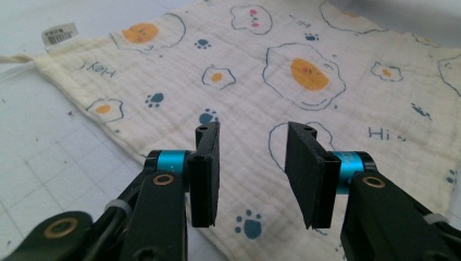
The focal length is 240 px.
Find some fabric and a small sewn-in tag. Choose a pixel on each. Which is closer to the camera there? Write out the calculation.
Fabric: pixel (253, 64), depth: about 21.9 cm
Small sewn-in tag: pixel (63, 32), depth: about 24.4 cm
Compare the depths: 21.9 < 24.4
Closer to the camera: fabric
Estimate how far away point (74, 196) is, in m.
0.13
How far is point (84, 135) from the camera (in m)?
0.16
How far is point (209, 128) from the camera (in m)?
0.10
